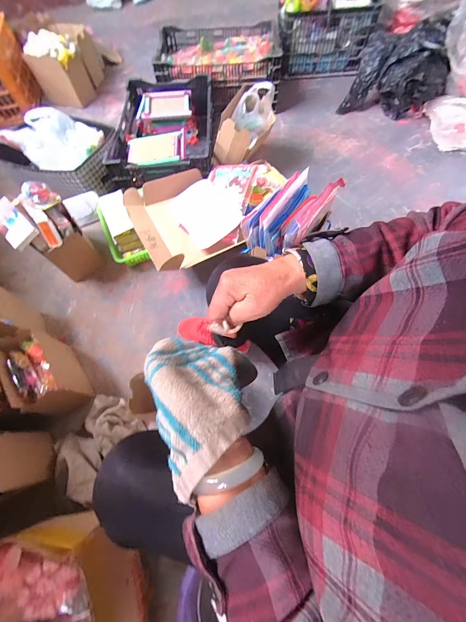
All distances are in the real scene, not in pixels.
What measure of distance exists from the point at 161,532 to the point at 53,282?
948mm

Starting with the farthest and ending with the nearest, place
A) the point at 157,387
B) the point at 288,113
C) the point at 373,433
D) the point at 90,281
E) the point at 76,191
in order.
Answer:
the point at 288,113, the point at 76,191, the point at 90,281, the point at 157,387, the point at 373,433

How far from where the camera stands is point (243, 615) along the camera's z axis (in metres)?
0.194

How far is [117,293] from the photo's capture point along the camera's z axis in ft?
3.068

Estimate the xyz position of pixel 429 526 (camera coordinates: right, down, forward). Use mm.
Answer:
(94, 103, 124)

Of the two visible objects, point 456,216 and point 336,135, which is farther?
point 336,135

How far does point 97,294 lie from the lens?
928 mm

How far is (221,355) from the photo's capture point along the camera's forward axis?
13.07 inches

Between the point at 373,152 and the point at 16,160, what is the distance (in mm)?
1568

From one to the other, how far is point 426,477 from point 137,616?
0.684 meters

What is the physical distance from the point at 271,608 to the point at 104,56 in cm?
262.1

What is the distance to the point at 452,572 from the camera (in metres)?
0.112

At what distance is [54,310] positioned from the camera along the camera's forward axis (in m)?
0.961

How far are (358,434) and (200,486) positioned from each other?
0.143m

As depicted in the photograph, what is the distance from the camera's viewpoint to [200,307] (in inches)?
36.63

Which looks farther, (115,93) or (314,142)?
(115,93)

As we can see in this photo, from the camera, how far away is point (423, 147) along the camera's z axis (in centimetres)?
122.3

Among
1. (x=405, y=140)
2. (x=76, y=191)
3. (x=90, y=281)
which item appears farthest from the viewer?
(x=405, y=140)

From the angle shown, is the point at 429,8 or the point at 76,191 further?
the point at 429,8

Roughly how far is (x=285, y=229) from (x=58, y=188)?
37.12 inches

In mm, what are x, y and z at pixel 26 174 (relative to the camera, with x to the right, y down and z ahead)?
(-804, -532, 1009)

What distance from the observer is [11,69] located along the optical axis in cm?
140.9

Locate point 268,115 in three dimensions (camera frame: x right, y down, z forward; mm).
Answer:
(141, -776, 1033)
